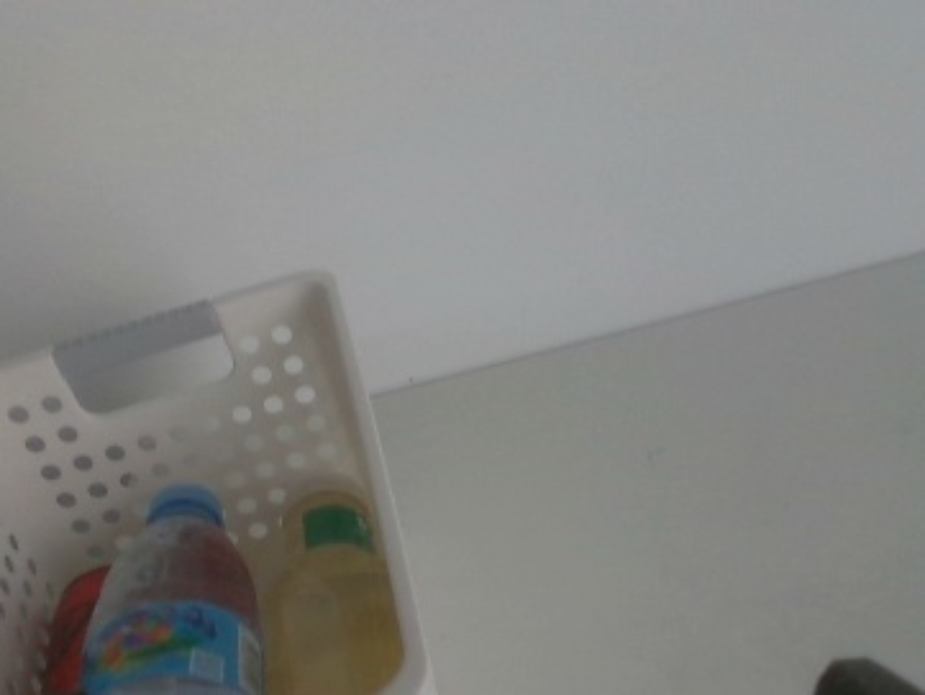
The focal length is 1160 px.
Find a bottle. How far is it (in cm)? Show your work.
Pixel: (172, 639)
Opposite edges: (88, 641), (259, 629)
Span in pixels = √((259 − 88)² + (641 − 629)²) = 171 px
True span ≈ 6.0 cm
Depth = focal length × true span / span in pixels = 1160 × 6.0 / 171 = 40.7 cm
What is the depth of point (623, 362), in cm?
65.3
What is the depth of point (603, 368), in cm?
65.6
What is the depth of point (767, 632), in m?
0.471
